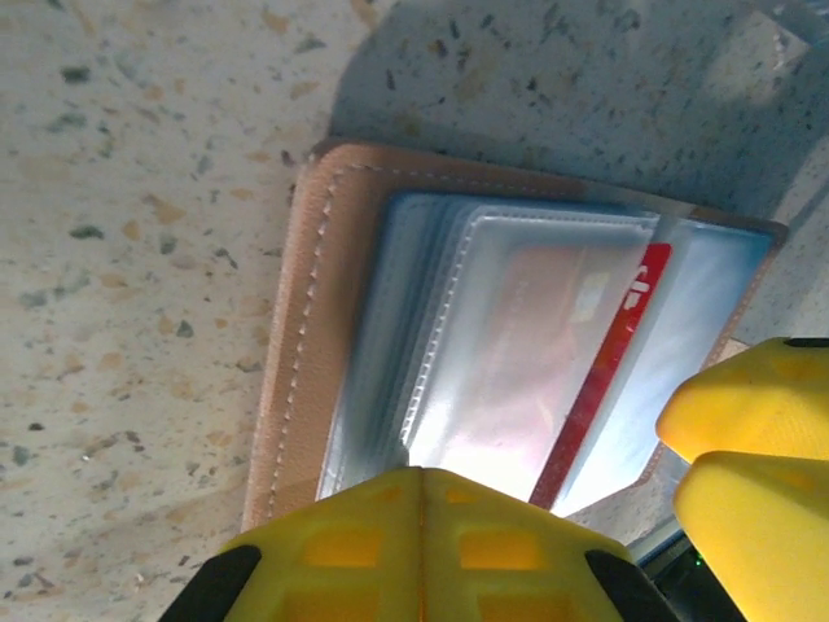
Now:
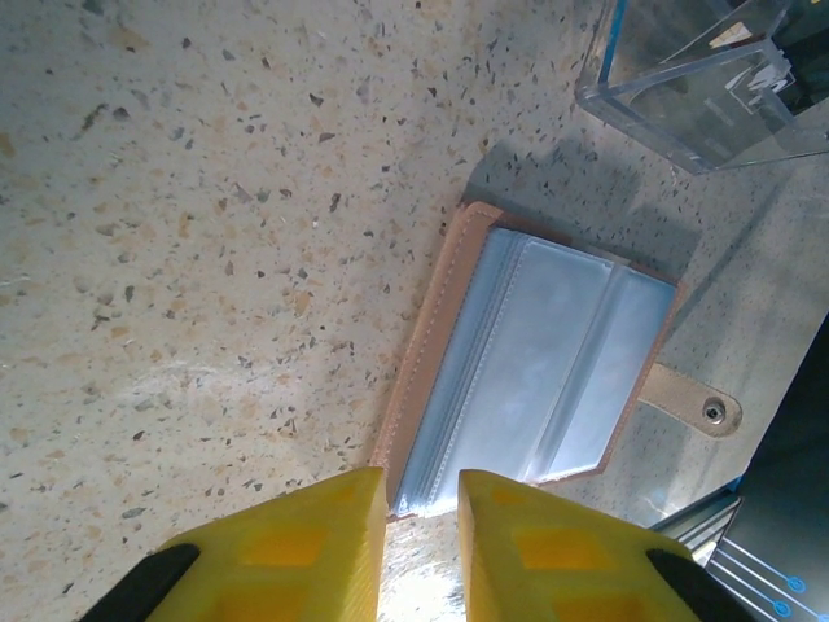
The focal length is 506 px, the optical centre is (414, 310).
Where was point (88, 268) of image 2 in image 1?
out of view
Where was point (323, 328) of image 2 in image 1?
[40, 427]
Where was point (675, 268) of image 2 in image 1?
[762, 203]
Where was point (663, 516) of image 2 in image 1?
hidden
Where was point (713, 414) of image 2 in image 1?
hidden
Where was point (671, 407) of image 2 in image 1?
hidden
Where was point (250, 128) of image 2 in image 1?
out of view
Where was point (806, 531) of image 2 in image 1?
out of view
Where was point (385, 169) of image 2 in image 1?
[74, 76]
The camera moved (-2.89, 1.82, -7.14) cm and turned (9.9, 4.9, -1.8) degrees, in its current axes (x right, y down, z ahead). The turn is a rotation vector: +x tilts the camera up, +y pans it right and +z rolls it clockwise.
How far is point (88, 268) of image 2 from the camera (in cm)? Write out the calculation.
In image 1: out of view, so can't triangulate
Estimated depth: about 8.8 cm
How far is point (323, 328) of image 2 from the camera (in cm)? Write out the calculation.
In image 1: (40, 427)
Lens distortion: small
Corrected for the turn = (40, 427) rotated by (-9.9, -4.9, 1.8) degrees = (-62, 522)
Disparity in x = -62 - 323 = -385 px
Pixels from centre = -62 - 414 = -476 px
Depth = (focal length * move right - pixels from centre * move ahead) / disparity = (506 * (-2.89) - (-476) * (-7.14)) / (-385) = (-1462.34 - 3398.64) / (-385) = -4860.98 / (-385) = 12.6 cm
